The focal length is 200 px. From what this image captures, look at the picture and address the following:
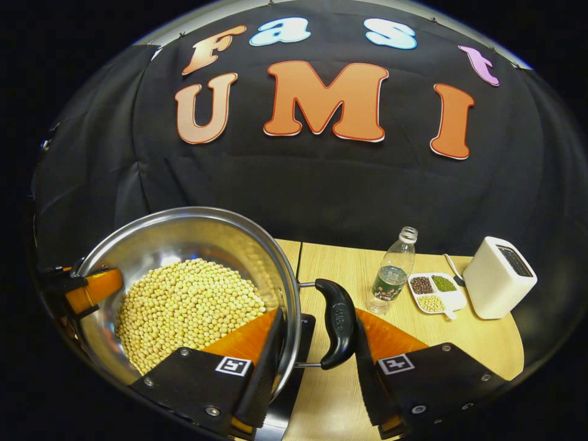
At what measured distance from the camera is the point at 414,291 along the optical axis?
0.386 metres

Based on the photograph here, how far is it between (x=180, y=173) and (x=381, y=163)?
738 mm

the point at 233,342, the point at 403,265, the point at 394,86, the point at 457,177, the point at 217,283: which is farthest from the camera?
the point at 457,177

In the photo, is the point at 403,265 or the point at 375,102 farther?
the point at 375,102

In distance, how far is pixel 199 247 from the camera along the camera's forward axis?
0.719ft

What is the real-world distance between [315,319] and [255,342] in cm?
29.2

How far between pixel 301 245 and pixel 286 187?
0.216 meters

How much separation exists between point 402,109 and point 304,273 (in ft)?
1.963

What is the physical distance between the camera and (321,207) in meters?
0.637

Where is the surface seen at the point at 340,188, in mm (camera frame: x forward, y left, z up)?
(594, -145, 115)

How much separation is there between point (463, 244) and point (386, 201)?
0.409 meters

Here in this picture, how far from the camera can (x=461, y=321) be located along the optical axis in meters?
0.267

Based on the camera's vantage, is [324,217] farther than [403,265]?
Yes

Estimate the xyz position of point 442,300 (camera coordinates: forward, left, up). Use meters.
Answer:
(0.337, -0.354, -0.219)

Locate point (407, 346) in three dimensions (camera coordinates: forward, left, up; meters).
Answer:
(0.067, -0.055, -0.072)

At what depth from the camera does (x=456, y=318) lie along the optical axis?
284 mm

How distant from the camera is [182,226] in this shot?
0.682 ft

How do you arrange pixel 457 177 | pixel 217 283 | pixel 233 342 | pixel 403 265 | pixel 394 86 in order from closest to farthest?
1. pixel 233 342
2. pixel 217 283
3. pixel 403 265
4. pixel 394 86
5. pixel 457 177

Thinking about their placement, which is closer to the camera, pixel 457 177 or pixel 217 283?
pixel 217 283

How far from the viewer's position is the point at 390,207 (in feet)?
1.911

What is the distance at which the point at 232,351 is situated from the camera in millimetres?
75

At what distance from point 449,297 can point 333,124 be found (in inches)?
24.42

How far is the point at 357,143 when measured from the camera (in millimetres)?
513
